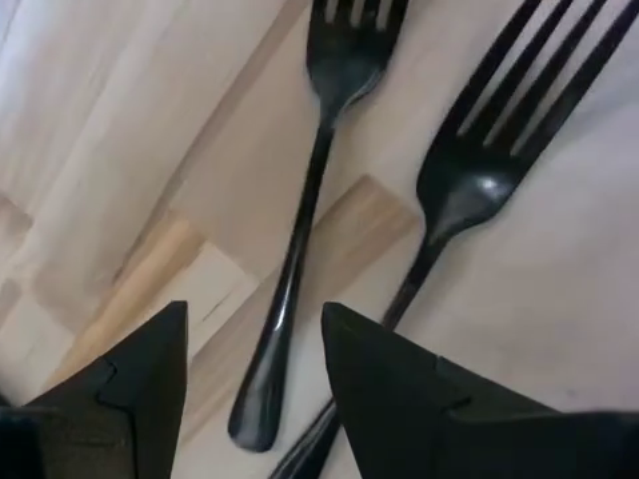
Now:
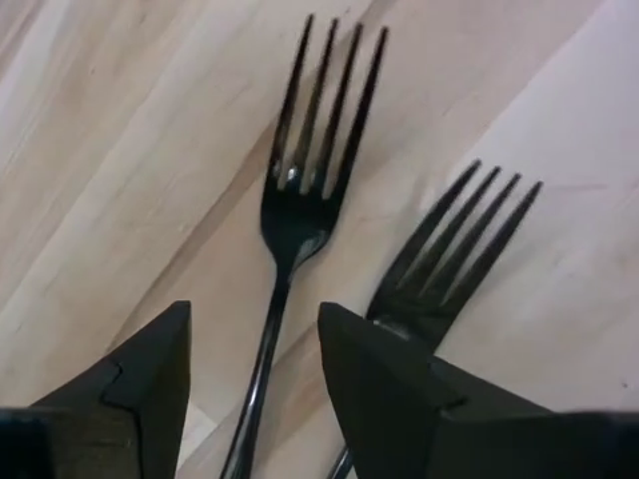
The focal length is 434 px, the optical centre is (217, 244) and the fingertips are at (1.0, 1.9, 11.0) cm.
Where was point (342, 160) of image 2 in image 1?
out of view
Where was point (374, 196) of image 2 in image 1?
[440, 18]
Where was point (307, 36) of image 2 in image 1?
out of view
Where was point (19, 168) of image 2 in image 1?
[69, 23]
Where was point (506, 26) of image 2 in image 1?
out of view
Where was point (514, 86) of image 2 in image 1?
out of view
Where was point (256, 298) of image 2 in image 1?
[301, 144]
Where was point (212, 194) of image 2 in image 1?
[258, 31]
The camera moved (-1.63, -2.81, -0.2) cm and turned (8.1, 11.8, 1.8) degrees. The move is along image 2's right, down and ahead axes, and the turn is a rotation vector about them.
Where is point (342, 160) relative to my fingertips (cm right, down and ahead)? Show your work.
In image 1: out of view, so can't triangulate
Depth ≈ 13.0 cm
Right of the camera = (x − centre x) × depth ÷ focal length = (342 − 217) × 13.0 ÷ 434 = 3.7 cm
Down from the camera = (y − centre y) × depth ÷ focal length = (160 − 244) × 13.0 ÷ 434 = -2.5 cm
From the fingertips = (right, down, depth) − fingertips = (3.7, -2.5, 13.0) − (1.0, 1.9, 11.0) = (2.7, -4.4, 2.0) cm
Between the fingers? no
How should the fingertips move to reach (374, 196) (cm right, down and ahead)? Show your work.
In image 1: (440, 18)
Lens distortion: small
With the camera's turn undone = (440, 18) rotated by (-8.1, -11.8, -1.8) degrees = (322, 100)
Parallax in y = 100 − 196 = -96 px
Pixels from centre = 100 − 244 = -144 px
Depth = (focal length × move down − pixels from centre × move ahead) ÷ parallax = (434 × (-2.81) − (-144) × (-0.2)) ÷ (-96) = (-1219.54 − 28.8) ÷ (-96) = -1248.34 ÷ (-96) = 13.0 cm
Right of the camera = (x − centre x) × depth ÷ focal length = (374 − 217) × 13.0 ÷ 434 = 4.7 cm
Down from the camera = (y − centre y) × depth ÷ focal length = (196 − 244) × 13.0 ÷ 434 = -1.4 cm
From the fingertips = (right, down, depth) − fingertips = (4.7, -1.4, 13.0) − (1.0, 1.9, 11.0) = (3.7, -3.3, 2.0) cm
Between the fingers? no
